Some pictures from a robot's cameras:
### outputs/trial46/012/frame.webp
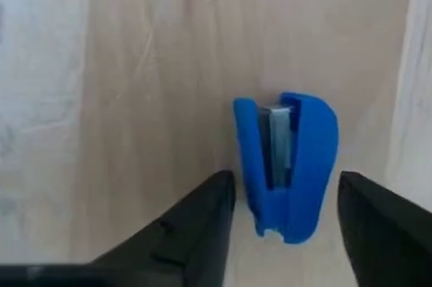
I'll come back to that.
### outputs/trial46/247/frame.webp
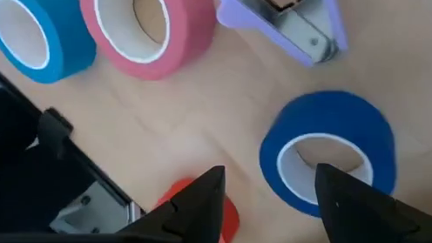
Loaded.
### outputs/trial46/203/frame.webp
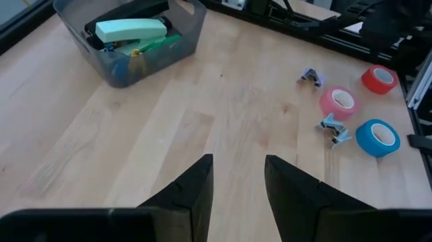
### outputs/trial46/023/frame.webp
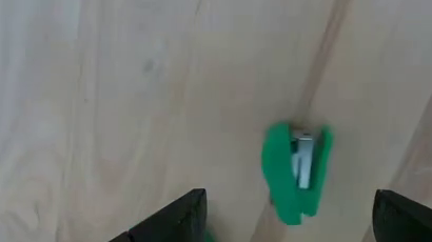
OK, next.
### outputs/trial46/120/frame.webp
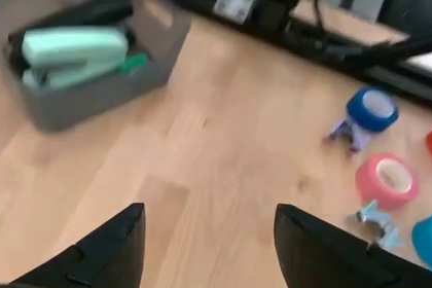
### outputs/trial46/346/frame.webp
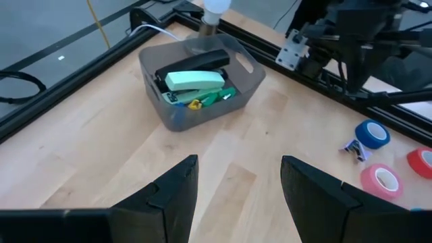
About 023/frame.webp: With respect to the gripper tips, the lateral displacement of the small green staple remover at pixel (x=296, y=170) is 0.6 centimeters to the right.
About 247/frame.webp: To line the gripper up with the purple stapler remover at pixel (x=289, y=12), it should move 0.7 centimeters to the right and 5.9 centimeters up.
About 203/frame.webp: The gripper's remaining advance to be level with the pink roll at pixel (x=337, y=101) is 28.6 centimeters.
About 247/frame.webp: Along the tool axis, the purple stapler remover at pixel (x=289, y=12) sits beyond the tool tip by 2.0 centimeters.
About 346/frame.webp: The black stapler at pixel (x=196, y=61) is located 33.3 centimeters from the end effector's fingertips.
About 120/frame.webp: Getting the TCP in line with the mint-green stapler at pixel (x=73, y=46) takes 11.8 centimeters to the left and 4.4 centimeters up.
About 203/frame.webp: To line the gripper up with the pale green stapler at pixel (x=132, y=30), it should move 14.7 centimeters to the left and 7.7 centimeters up.
